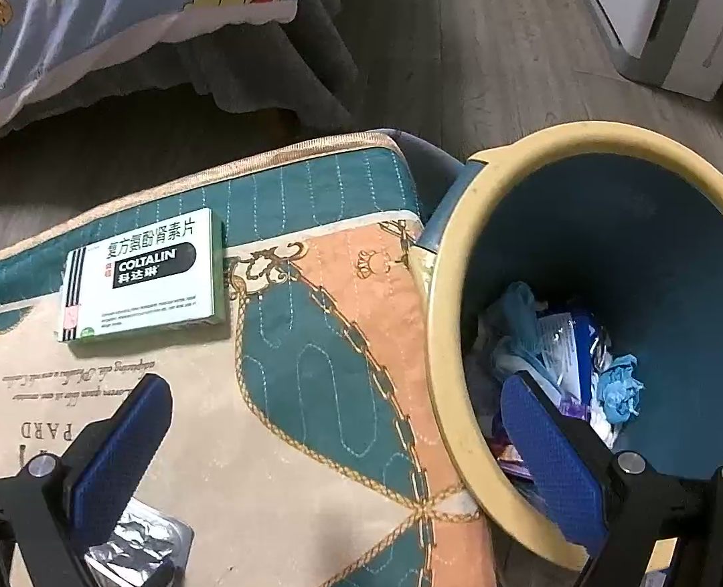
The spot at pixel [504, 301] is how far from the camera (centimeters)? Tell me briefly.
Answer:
The z-distance from the camera to the spot at pixel [504, 301] is 37.3 cm.
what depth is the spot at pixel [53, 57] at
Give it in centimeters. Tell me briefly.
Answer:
In camera coordinates, the spot at pixel [53, 57] has a depth of 31.3 cm.
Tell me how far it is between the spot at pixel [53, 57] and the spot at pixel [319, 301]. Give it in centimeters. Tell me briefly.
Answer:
Straight-line distance, the spot at pixel [53, 57] to the spot at pixel [319, 301]: 43.3 cm.
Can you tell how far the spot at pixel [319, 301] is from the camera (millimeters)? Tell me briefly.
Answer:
Relative to the camera, the spot at pixel [319, 301] sits at a depth of 230 mm.
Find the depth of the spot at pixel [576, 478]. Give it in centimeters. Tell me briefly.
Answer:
The camera sees the spot at pixel [576, 478] at a depth of 7.2 cm.
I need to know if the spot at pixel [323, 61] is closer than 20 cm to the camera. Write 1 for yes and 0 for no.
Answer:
0
